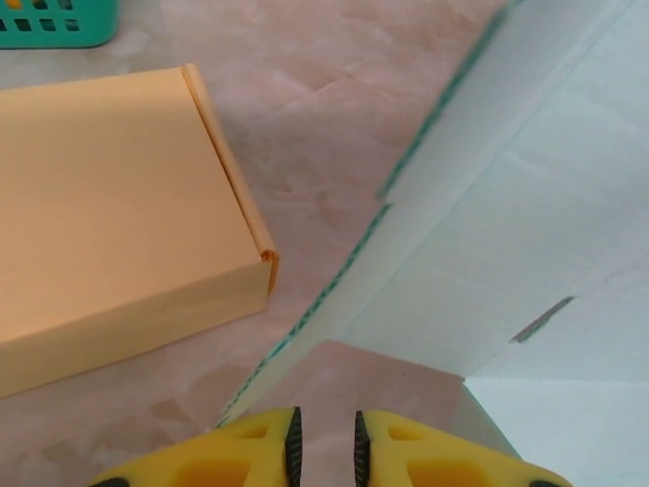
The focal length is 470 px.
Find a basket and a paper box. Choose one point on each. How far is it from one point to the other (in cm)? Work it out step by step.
Basket: at (4, 10), depth ≈ 21.2 cm
Paper box: at (110, 232), depth ≈ 15.6 cm
Difference in the image plane ≈ 12.9 cm
Depth difference = 21.2 − 15.6 = 5.6 cm
Straight-line distance = √(difference in the image plane² + depth difference²) = √(12.9² + 5.6²) = 14.1 cm
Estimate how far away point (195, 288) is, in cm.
15.7
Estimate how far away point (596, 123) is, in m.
0.066
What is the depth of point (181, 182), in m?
0.171
